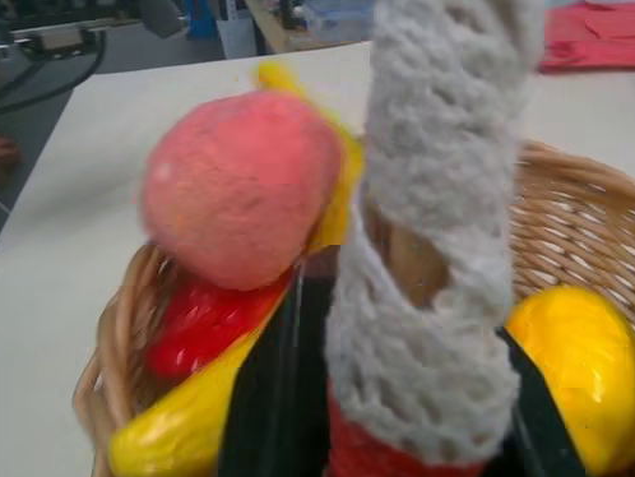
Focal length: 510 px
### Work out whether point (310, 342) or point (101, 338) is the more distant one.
Point (101, 338)

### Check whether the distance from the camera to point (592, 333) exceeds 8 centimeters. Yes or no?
Yes

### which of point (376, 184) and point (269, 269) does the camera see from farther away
Point (269, 269)

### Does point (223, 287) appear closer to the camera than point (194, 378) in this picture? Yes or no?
No

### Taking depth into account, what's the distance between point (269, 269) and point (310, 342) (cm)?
8.9 centimeters

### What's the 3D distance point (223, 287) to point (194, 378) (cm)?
3.9 centimeters

